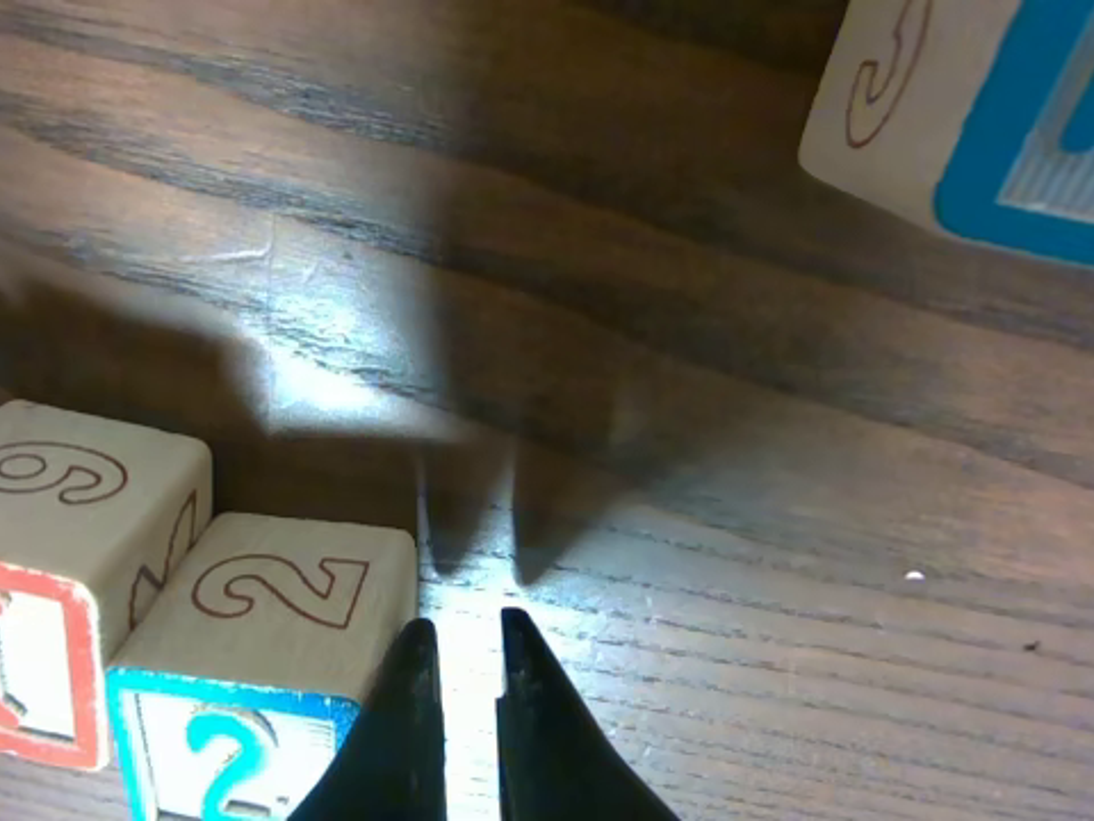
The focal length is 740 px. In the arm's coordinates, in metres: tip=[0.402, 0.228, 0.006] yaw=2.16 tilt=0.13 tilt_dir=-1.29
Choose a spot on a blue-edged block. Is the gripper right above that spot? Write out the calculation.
Blue-edged block: pixel (272, 778)
Where the gripper would land: (455, 615)
Offset right in the image ≈ -0.016 m
Offset up in the image ≈ -0.001 m
Image right, in the arm's axes = (cos(yaw), sin(yaw)) = (cos(2.16), sin(2.16)) = (-0.556, 0.831)
Image up, in the arm's axes = (-sin(yaw), cos(yaw)) = (-0.831, -0.556)
Move = offset right * image right + offset up * image up = -0.016 * (-0.556, 0.831) + (-0.001) * (-0.831, -0.556) = (0.010, -0.013) m
New position = tip + move = (0.402, 0.228) + (0.010, -0.013) = (0.412, 0.215) m
Distance to move = sqrt(0.010^2 + (-0.013)^2) = 0.016 m
Lined up (within 0.02 m)? 0.016 < 0.02, so yes
